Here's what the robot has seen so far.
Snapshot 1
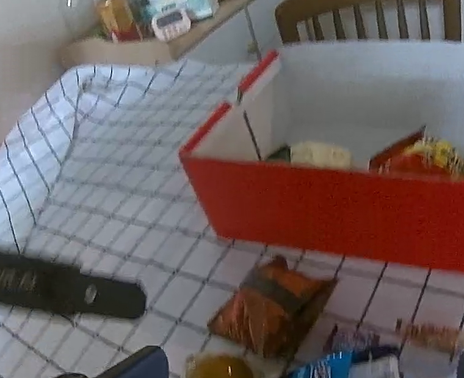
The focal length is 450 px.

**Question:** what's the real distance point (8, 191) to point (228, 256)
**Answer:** approx. 46.6 cm

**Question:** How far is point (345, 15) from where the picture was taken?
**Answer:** approx. 104.6 cm

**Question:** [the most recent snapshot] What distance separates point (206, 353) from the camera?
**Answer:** approx. 35.6 cm

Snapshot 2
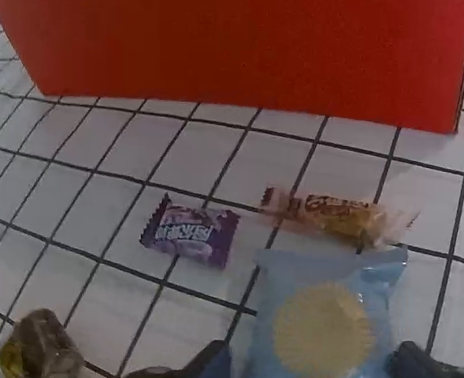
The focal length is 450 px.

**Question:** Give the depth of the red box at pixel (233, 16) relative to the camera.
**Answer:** approx. 19.9 cm

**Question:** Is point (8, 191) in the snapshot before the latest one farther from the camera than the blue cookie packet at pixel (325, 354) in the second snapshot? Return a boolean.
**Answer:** true

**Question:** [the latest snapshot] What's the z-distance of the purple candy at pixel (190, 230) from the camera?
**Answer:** approx. 19.8 cm

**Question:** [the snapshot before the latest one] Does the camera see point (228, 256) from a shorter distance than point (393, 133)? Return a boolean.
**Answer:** true

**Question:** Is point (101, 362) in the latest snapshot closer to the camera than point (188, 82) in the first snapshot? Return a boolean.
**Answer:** true

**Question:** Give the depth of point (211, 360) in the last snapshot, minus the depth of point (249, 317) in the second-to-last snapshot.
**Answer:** -21.3 cm

